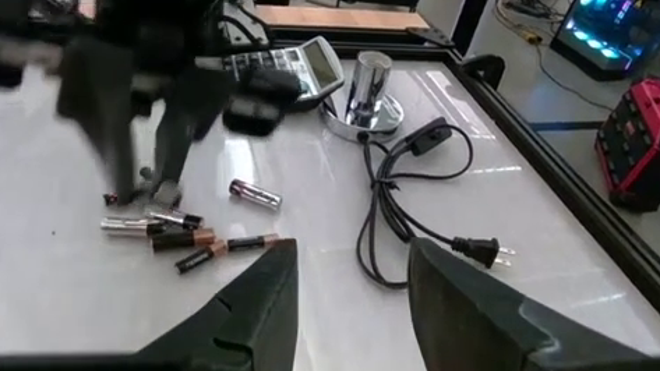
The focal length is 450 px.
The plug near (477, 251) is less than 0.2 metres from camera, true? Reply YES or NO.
NO
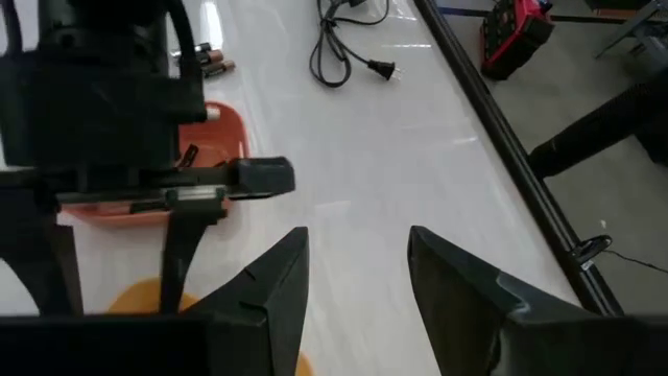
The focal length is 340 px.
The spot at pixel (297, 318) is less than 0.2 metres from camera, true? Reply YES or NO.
YES
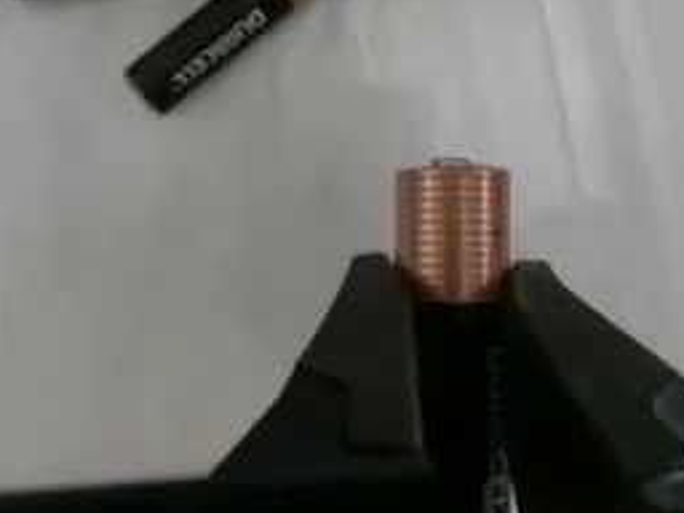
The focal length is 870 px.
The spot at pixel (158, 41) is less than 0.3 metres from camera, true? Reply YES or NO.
YES
